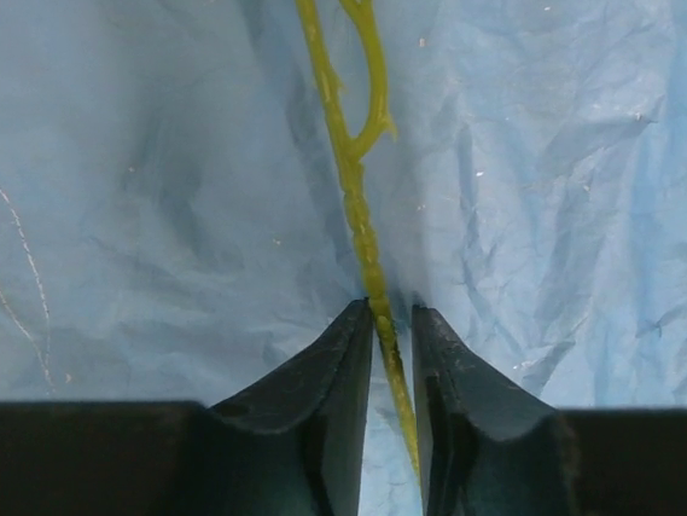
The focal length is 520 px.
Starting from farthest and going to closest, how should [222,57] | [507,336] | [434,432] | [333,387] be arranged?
[507,336], [222,57], [333,387], [434,432]

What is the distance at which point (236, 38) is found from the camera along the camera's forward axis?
0.416 feet

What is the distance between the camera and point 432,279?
14.4 cm

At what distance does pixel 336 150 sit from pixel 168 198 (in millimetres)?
45

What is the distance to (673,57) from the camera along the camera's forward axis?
0.128 meters

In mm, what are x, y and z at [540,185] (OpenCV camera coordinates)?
(54, -20, 136)

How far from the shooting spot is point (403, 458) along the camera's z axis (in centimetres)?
16.3

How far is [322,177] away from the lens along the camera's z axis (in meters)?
0.136

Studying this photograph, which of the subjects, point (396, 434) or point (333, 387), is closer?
point (333, 387)

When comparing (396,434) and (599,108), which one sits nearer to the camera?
(599,108)

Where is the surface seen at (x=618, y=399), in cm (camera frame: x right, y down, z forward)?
(8.9, 4.6, 15.8)

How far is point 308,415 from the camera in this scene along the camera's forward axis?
7.2 centimetres

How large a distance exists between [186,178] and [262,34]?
0.040m

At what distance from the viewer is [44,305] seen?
0.482 feet

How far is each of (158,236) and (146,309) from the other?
21 millimetres

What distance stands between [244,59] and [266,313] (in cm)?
6.6

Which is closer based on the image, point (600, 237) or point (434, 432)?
point (434, 432)

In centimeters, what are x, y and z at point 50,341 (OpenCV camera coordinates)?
(-7.9, 2.3, 14.9)

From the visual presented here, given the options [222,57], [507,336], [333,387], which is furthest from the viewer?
[507,336]

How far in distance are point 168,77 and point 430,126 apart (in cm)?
6.5

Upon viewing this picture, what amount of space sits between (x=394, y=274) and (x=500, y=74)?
59 mm

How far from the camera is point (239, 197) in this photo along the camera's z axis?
138 mm

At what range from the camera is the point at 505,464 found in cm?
4.0
